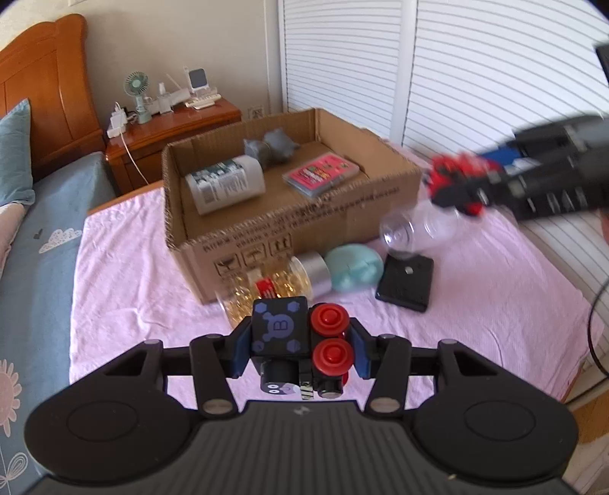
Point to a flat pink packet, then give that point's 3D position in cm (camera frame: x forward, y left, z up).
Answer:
(322, 173), at (34.1, -2.7, 10.2)

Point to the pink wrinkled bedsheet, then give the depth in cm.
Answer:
[126, 274], 28.0 cm

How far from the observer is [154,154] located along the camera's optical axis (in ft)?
2.56

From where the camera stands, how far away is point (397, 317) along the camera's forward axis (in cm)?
23.7

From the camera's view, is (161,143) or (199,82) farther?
(199,82)

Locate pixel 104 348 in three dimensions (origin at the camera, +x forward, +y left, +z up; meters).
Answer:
(0.216, 0.190, -0.090)

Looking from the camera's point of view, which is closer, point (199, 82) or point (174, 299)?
point (174, 299)

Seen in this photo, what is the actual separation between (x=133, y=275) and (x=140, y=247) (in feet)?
0.15

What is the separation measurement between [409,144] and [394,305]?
575mm

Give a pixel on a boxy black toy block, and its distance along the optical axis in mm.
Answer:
(280, 331), 130 mm

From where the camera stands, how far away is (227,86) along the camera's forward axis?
1.10m

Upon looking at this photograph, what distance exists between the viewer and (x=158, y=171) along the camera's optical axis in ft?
2.71

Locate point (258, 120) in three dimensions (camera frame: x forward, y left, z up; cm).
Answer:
(39.3, 6.3, 20.6)

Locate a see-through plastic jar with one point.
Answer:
(419,229)

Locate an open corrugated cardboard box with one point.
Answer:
(297, 232)

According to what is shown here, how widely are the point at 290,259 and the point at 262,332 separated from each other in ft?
0.43

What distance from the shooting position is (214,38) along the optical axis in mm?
909

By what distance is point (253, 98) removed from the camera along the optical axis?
1.20 metres

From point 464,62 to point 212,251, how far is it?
0.60 meters

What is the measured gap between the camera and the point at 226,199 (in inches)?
11.95

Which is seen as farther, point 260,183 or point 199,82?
point 199,82

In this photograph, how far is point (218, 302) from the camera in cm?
25.4

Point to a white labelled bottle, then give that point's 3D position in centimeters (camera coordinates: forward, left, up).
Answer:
(225,185), at (29.5, 8.2, 7.7)
